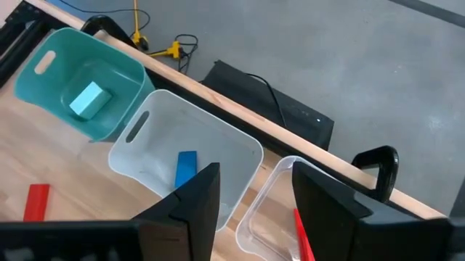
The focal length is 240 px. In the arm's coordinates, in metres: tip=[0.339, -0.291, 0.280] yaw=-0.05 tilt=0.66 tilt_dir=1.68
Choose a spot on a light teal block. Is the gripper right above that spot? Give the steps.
Light teal block: pixel (89, 99)
Where the gripper would land: (265, 192)
Error right in the image ≈ -0.304 m
Error up in the image ≈ 0.156 m
Image right, in the arm's axes = (cos(yaw), sin(yaw)) = (cos(-0.05), sin(-0.05)) = (0.999, -0.050)
Image up, in the arm's axes = (-sin(yaw), cos(yaw)) = (0.050, 0.999)
Move = error right × image right + error up × image up = -0.304 × (0.999, -0.050) + 0.156 × (0.050, 0.999) = (-0.296, 0.171) m
New position = tip + move = (0.339, -0.291) + (-0.296, 0.171) = (0.043, -0.120) m
Distance to move = √((-0.296)² + 0.171²) = 0.342 m
Lined up (within 0.02 m)? 0.342 ≥ 0.02, so no
